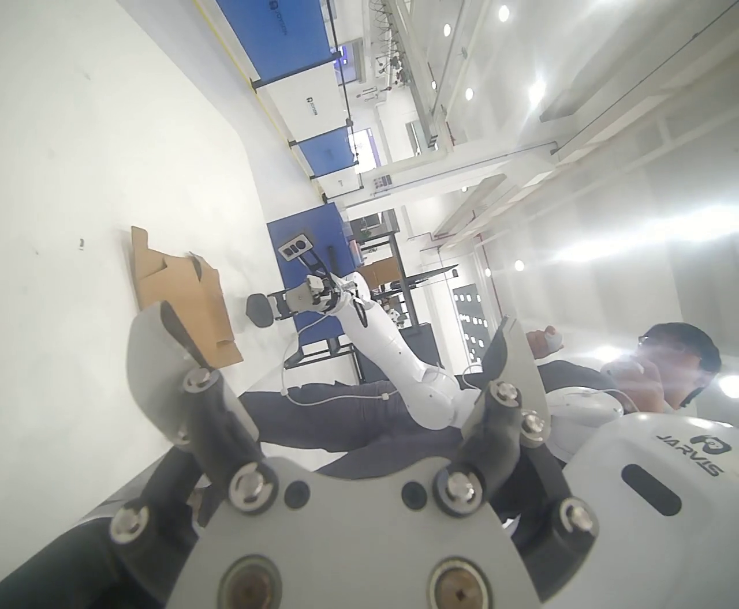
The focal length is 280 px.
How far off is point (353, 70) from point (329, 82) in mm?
2899

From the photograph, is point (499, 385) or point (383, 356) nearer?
point (499, 385)

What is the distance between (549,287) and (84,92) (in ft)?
22.772

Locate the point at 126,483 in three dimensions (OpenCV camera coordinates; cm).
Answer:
(-19.6, 15.1, 21.6)

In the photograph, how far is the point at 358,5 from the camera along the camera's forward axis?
446.6cm

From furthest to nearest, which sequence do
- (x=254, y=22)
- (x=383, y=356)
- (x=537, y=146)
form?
(x=537, y=146) → (x=254, y=22) → (x=383, y=356)

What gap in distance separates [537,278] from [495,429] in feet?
23.138

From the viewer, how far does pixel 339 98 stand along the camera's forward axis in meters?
3.856

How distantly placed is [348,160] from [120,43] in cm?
550.3

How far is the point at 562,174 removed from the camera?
5.156 metres

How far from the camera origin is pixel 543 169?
16.306 ft

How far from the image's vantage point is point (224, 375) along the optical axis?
390mm

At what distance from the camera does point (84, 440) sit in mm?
194

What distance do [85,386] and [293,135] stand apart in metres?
5.164

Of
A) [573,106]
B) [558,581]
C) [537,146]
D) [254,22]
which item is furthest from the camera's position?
[537,146]

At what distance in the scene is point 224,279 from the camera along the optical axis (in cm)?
46.1

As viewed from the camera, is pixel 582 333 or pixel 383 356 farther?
pixel 582 333

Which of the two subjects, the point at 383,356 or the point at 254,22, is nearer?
the point at 383,356

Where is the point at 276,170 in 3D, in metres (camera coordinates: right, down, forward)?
(-1.087, -1.769, 3.611)

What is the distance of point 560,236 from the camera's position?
5.300 meters

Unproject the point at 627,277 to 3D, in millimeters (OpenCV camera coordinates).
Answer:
(4395, -439, 4271)

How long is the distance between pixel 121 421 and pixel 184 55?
2.829m

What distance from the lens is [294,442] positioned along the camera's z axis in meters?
0.840
